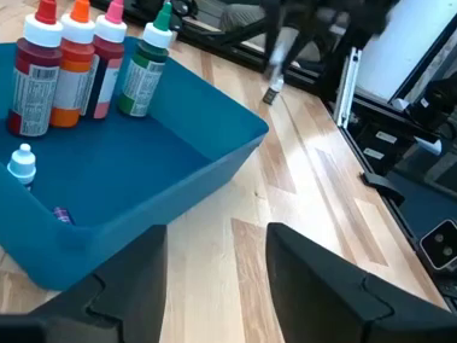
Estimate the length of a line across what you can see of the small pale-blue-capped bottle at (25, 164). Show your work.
Actual size ~ 2.0 cm
Endpoints: (12, 152), (35, 173)
Apparent size = sqrt((35 - 12)**2 + (173 - 152)**2) = 31 px
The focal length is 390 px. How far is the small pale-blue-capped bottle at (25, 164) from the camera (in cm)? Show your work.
Depth = focal length * actual size / apparent size = 390 * 2.0 / 31 = 25.2 cm
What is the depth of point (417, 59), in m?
3.046
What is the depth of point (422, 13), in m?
3.020
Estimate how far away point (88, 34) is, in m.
0.320
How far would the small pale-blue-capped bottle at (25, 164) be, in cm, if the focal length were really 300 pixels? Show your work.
Depth = focal length * actual size / apparent size = 300 * 2.0 / 31 = 19.4 cm
